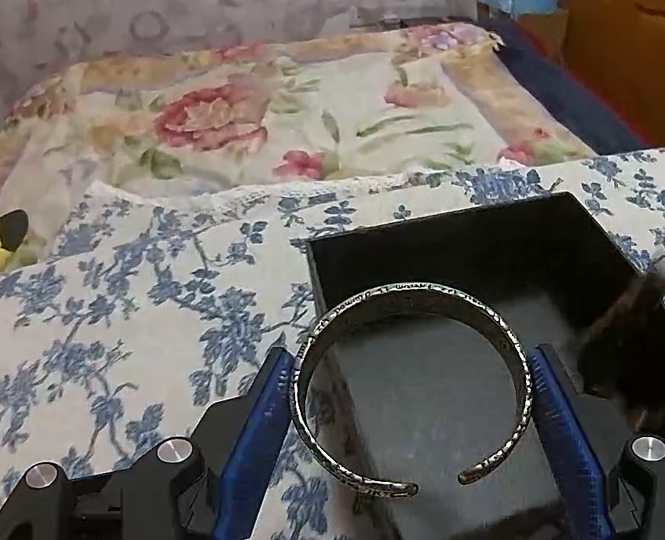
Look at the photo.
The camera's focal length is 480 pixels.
Query: Is the blue floral cloth @ (100, 328) in front of point (196, 91), as seen from the camera?
Result: Yes.
Query: Measure the straight-line distance from the blue floral cloth @ (100, 328) to point (627, 209). In centimeters, please. Just the number.
Result: 33.9
Query: Farther one, point (627, 209) or the black box @ (497, 249)?
Result: point (627, 209)
Query: What's the z-distance of point (286, 333) from the camera? In centimeters, please. Just the number.
Result: 23.7
Query: Estimate the extra distance from the camera to point (631, 111) compared with point (248, 80). In centimeters, please. Just the number.
Result: 29.5
